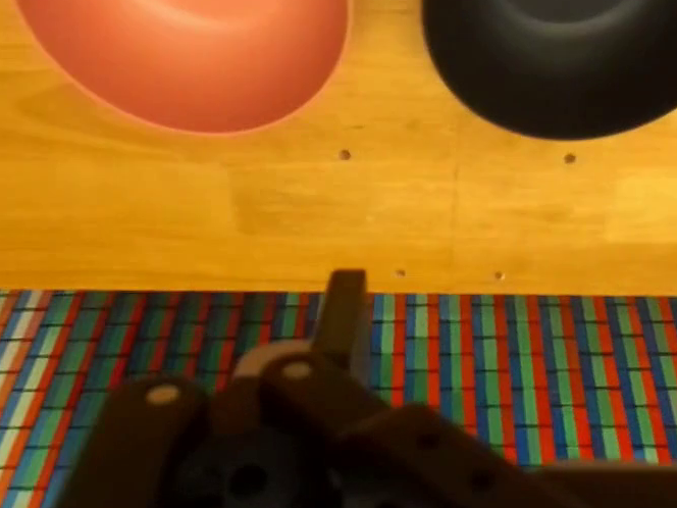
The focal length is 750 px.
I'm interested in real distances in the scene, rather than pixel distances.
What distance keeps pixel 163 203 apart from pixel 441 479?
1.717 feet

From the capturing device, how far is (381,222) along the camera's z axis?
579 mm

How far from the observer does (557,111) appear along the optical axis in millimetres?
438

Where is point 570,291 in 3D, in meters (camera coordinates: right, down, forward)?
(0.197, 0.032, 0.620)

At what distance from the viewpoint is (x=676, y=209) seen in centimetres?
54.5

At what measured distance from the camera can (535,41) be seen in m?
0.44

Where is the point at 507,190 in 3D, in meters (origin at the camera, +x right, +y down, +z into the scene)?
(0.125, -0.047, 0.543)

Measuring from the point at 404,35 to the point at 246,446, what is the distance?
1.253ft

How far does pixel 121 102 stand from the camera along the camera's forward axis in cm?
45.0

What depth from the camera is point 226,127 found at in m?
0.45

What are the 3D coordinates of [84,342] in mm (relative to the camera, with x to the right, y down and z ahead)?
(-316, 109, 993)

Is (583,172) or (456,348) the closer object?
(583,172)

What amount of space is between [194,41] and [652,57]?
276mm

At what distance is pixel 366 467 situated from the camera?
0.302 ft

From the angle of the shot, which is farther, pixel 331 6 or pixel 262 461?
pixel 331 6

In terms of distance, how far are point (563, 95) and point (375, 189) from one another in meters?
0.17

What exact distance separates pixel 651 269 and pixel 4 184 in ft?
1.66

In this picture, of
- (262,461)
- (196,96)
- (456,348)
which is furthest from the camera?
(456,348)

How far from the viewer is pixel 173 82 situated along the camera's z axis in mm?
461

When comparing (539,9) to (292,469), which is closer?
(292,469)

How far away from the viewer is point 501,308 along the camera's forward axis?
0.92 metres

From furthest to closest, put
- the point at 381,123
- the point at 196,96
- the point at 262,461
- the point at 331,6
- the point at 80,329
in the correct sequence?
the point at 80,329 > the point at 381,123 > the point at 196,96 > the point at 331,6 > the point at 262,461

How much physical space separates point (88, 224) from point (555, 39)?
0.38m
